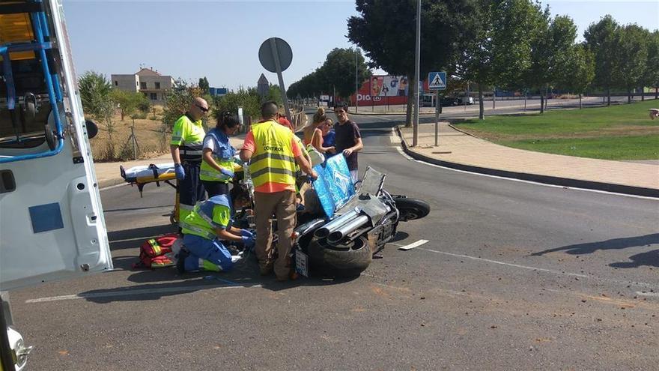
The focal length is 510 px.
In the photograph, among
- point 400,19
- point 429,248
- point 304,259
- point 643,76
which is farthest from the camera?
point 643,76

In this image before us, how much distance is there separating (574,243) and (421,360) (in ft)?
12.4

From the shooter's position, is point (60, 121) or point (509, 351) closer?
point (60, 121)

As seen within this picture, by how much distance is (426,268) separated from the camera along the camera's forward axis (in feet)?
18.3

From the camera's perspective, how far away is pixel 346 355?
3631 millimetres

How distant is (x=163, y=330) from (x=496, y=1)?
37.3 meters

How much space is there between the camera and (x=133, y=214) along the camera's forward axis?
908cm

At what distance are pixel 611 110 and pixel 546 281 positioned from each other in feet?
155

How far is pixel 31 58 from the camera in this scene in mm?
2988

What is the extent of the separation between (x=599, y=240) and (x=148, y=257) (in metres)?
5.56

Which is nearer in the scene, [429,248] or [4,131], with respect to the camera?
[4,131]

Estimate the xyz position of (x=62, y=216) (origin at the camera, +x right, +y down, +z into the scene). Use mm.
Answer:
(-1594, 188, 3033)

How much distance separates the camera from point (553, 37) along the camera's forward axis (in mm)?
42750

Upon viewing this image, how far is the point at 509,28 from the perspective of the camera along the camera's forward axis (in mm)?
35594

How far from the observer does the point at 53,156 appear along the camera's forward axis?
9.83 ft

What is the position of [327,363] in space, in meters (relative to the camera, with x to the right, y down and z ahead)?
(-0.01, 1.23, 3.52)

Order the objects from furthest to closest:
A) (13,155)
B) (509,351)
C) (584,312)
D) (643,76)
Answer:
1. (643,76)
2. (584,312)
3. (509,351)
4. (13,155)

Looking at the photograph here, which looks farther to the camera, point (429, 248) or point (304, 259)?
point (429, 248)

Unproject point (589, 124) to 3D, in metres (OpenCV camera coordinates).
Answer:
(15.10, -3.52, 29.48)

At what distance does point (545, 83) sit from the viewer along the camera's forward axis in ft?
143

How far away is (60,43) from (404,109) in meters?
68.6

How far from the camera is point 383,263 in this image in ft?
18.9

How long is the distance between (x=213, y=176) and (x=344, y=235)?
1701mm
